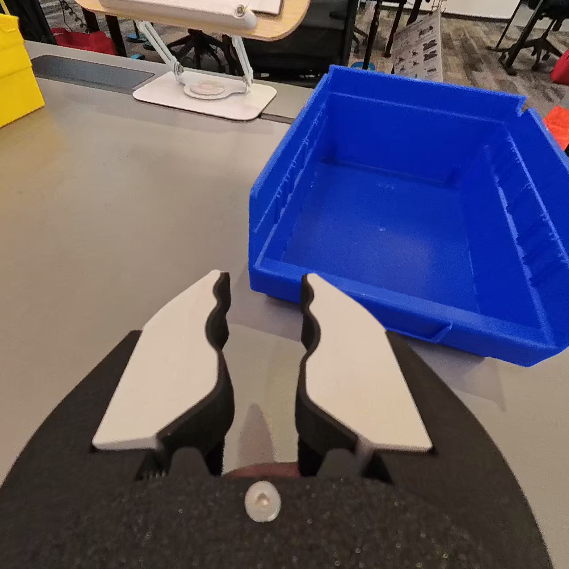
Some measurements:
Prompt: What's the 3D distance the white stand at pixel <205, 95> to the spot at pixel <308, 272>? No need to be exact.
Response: 47 cm

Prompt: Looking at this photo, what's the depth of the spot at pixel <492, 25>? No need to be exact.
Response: 488 cm

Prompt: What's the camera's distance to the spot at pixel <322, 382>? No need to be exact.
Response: 7 cm

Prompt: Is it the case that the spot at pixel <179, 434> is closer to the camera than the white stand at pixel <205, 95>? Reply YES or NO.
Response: YES

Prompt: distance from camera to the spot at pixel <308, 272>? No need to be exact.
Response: 21 cm

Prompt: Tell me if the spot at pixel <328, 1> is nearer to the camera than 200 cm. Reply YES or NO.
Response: YES

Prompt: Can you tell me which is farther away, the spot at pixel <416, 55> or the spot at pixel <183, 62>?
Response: The spot at pixel <183, 62>

